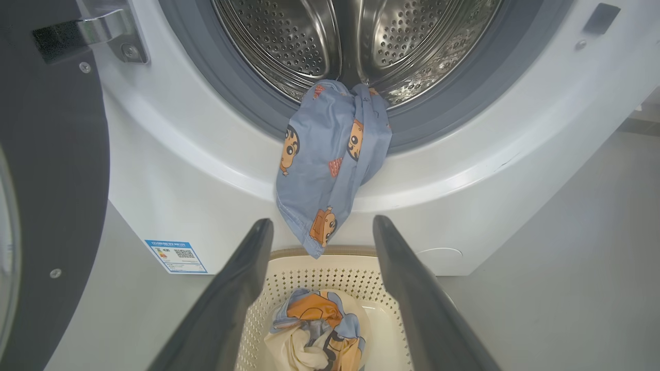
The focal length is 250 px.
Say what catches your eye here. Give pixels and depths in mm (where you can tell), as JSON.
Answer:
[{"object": "steel drum", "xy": [289, 41]}, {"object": "metal hinge", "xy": [103, 31], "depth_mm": 171}]

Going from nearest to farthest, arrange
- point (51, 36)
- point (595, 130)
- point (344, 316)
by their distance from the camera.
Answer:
point (51, 36)
point (595, 130)
point (344, 316)

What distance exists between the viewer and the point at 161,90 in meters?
0.225

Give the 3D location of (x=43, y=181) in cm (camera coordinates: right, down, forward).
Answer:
(-17.6, 0.0, 15.0)

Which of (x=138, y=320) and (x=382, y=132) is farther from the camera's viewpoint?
(x=138, y=320)

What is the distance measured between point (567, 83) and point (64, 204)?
42.5 cm

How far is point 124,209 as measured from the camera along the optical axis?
0.321 m

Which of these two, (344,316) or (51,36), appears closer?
(51,36)

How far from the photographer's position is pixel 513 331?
0.438 metres

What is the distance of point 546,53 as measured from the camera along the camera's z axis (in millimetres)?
212

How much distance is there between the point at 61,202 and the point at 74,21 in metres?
0.117

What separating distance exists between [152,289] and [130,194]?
241 mm

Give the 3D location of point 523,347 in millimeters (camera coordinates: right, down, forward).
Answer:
(335, 283, 419)

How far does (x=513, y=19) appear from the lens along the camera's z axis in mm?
211

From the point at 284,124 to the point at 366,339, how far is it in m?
0.340

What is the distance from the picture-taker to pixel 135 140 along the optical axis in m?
0.246

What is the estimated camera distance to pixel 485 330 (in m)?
0.437

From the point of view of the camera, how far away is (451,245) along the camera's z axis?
404 millimetres
